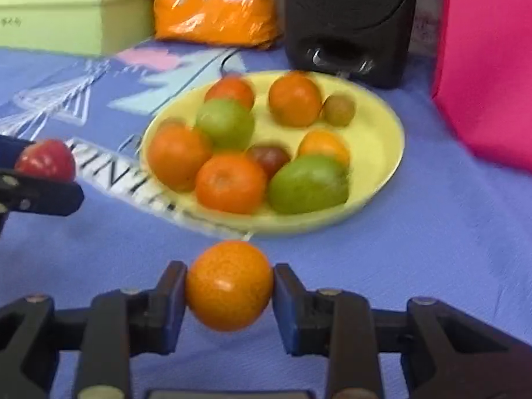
Where the green fruit seen at (314, 181) currently is, that's where the yellow plate seen at (373, 137) should go; what's the move in the camera's left/right, up/down and forward/back directions?
A. right by 6.1 centimetres; up by 3.0 centimetres; back by 7.6 centimetres B. right by 6.1 centimetres; down by 3.0 centimetres; back by 7.6 centimetres C. left by 6.1 centimetres; up by 3.0 centimetres; back by 7.6 centimetres D. left by 6.1 centimetres; down by 3.0 centimetres; back by 7.6 centimetres
-> D.
The green fruit seen at (314, 181) stays where it is. Does the small orange seen at (295, 99) need to move up or down in the image to get there?
A. down B. up
-> A.
With the gripper fingers opening to 1 centimetre, is the green fruit seen at (314, 181) too wide to fit between them?
A. No B. Yes
-> B.
Is the small orange seen at (295, 99) too wide for a parallel gripper with a 2 centimetres stroke?
A. No B. Yes
-> B.
